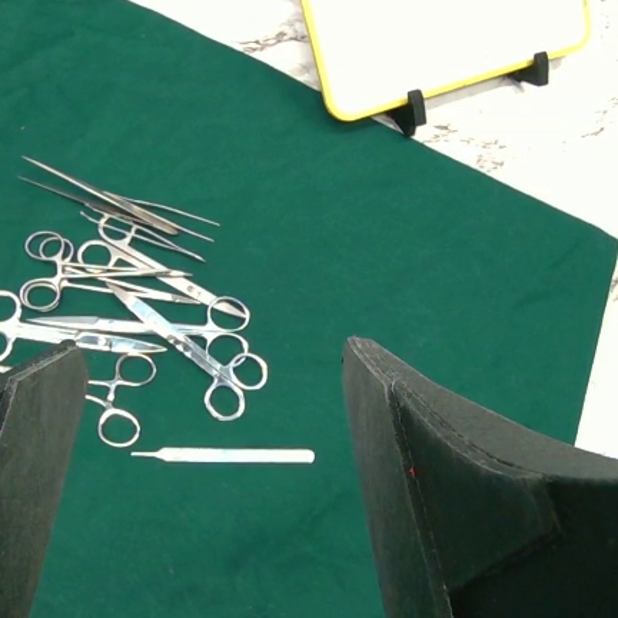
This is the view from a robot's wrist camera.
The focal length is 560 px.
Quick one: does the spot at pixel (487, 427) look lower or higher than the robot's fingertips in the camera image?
Lower.
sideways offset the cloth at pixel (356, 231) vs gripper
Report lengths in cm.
10.6 cm right.
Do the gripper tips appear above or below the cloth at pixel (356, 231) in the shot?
Below.
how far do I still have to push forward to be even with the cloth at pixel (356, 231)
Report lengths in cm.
24.5 cm.
